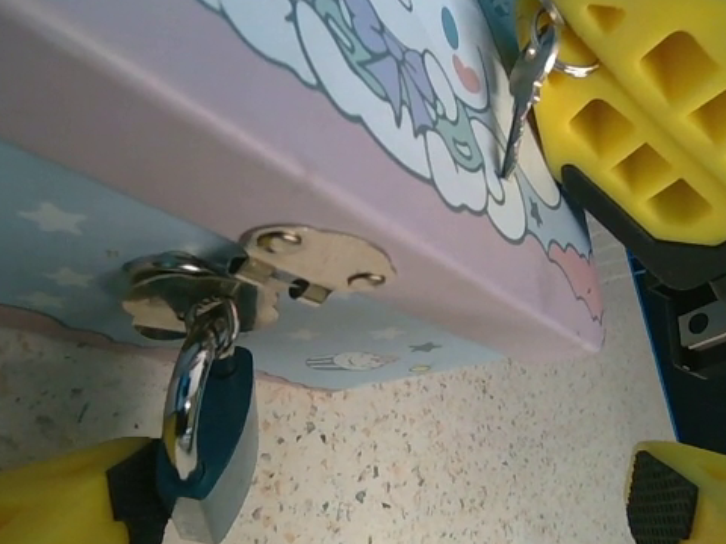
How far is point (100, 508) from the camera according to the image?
0.255ft

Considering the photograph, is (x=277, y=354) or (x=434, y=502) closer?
(x=277, y=354)

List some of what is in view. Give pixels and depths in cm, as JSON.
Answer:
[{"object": "key", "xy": [527, 82], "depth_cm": 10.4}, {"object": "padlock", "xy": [214, 445], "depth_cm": 8.5}, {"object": "tin", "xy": [354, 44], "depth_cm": 6.9}]

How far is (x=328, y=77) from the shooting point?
6.3cm

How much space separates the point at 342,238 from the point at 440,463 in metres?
0.152

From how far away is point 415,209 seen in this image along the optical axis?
7.1cm

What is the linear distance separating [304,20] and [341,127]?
0.47 inches

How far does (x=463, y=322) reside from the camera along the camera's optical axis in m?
0.096

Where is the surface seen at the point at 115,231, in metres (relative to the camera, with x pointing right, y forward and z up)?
(-0.029, 0.069, 0.005)

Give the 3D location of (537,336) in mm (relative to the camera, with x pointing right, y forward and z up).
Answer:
(31, 103, -11)

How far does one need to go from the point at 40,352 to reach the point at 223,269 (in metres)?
0.050

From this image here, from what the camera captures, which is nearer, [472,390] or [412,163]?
[412,163]

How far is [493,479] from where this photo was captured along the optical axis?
22.8 cm

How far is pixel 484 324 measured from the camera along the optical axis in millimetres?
96

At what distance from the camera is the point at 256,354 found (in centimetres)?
12.1

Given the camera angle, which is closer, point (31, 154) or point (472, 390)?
point (31, 154)

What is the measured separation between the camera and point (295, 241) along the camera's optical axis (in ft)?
0.217
